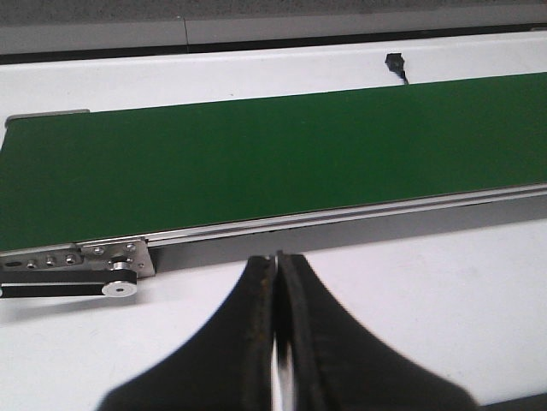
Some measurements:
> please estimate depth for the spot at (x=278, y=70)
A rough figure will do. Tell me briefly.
0.59 m or so.
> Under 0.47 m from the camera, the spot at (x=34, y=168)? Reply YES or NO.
YES.
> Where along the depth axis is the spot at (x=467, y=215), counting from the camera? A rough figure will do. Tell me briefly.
0.45 m or so.
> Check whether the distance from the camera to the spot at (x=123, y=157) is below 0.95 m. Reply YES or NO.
YES.
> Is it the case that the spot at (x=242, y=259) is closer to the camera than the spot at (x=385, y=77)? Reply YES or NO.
YES.
